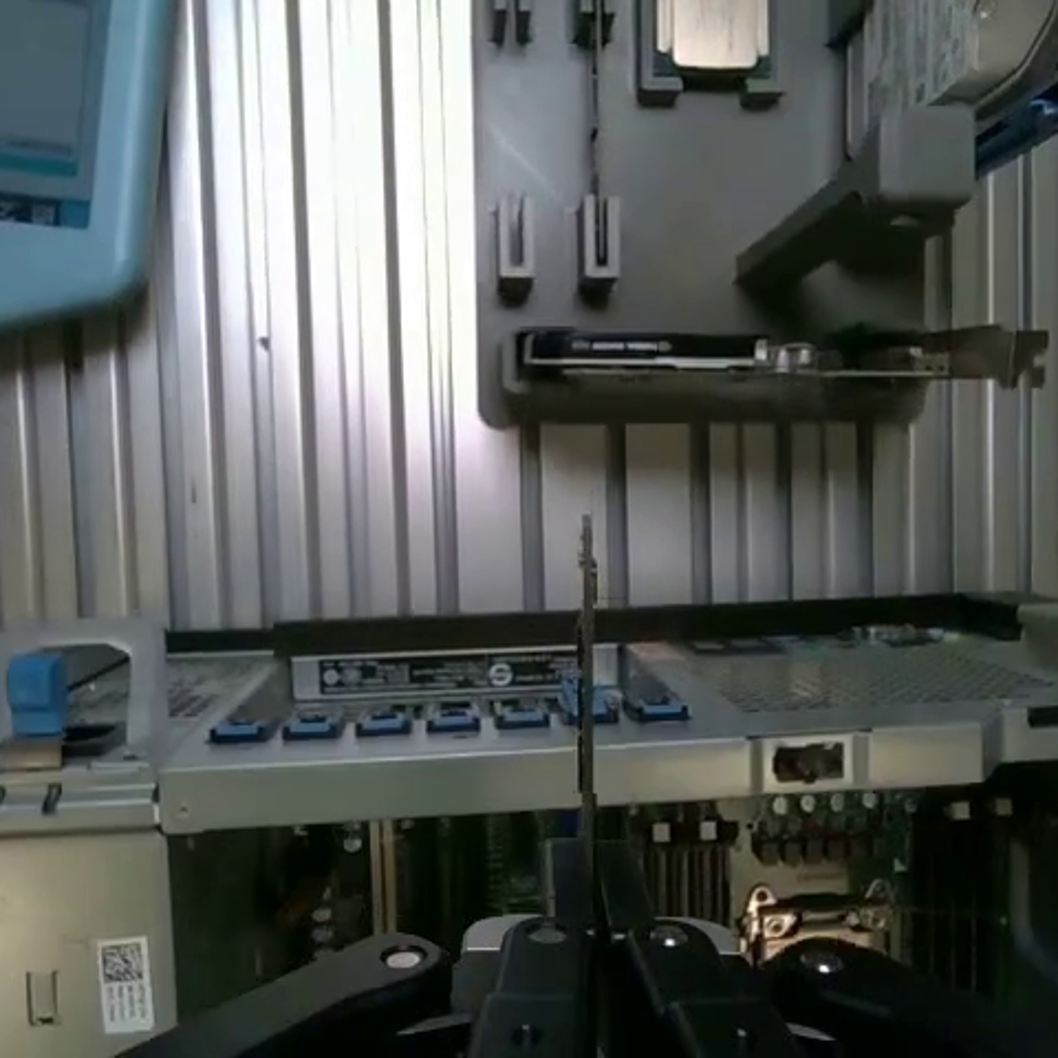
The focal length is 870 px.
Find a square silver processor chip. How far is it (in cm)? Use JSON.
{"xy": [704, 34], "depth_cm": 37.3}
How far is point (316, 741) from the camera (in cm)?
24.3
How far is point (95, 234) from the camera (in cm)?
33.8
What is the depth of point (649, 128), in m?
0.386
